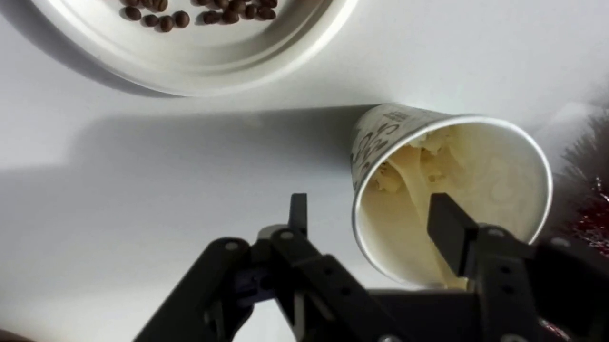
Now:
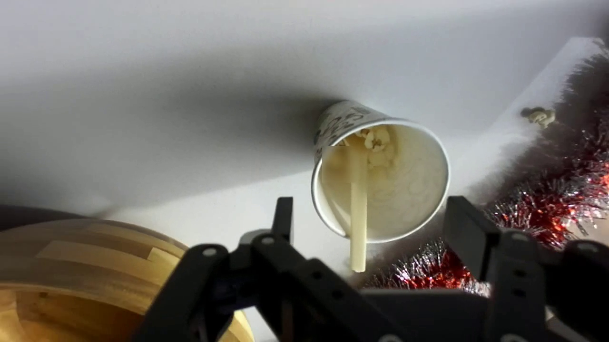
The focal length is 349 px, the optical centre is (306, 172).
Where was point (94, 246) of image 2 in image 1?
out of view
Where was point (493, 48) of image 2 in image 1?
hidden
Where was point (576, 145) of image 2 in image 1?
hidden
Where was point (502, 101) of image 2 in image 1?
hidden
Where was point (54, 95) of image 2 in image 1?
out of view
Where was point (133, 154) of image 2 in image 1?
[35, 267]
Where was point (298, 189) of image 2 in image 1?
hidden
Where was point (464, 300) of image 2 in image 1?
on the gripper
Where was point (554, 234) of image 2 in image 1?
out of view
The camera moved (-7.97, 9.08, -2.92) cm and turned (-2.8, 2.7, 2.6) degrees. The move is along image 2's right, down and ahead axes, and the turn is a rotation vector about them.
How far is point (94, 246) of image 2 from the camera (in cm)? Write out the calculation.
Same point in image 1: out of view, so can't triangulate
Depth ≈ 22.4 cm
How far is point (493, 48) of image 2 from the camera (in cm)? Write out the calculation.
Same point in image 1: hidden, so can't triangulate
Depth ≈ 30.4 cm
